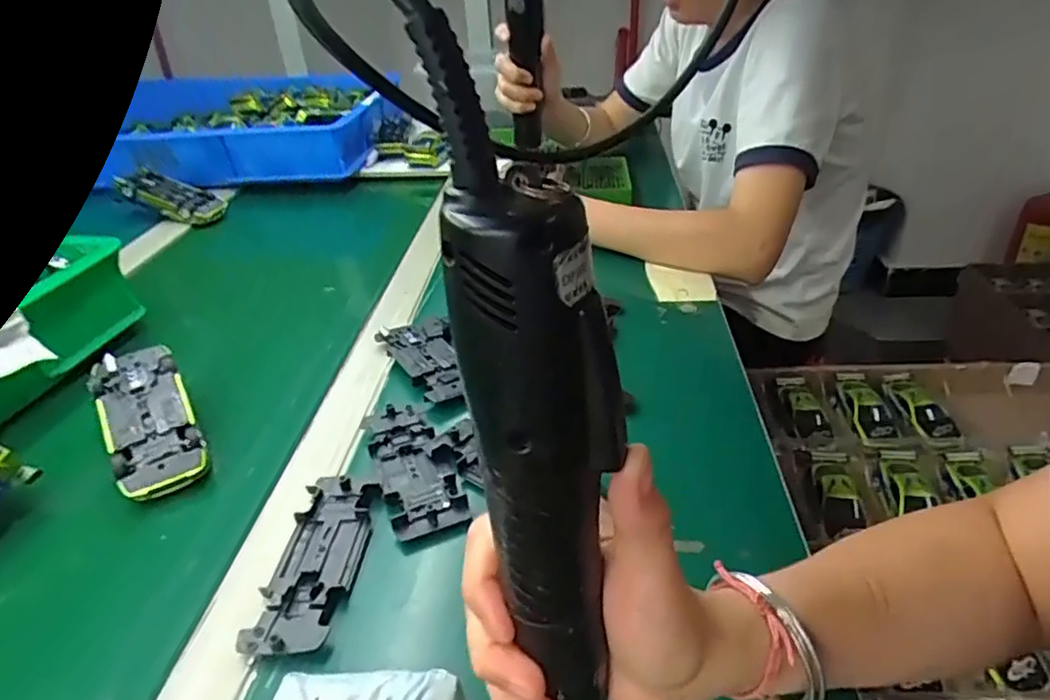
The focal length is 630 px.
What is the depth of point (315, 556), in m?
0.366
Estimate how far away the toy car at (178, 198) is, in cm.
84.7
